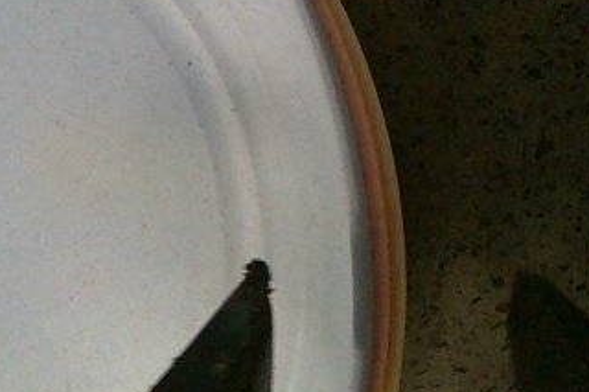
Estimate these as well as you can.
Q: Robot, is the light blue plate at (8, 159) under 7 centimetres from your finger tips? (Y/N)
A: N
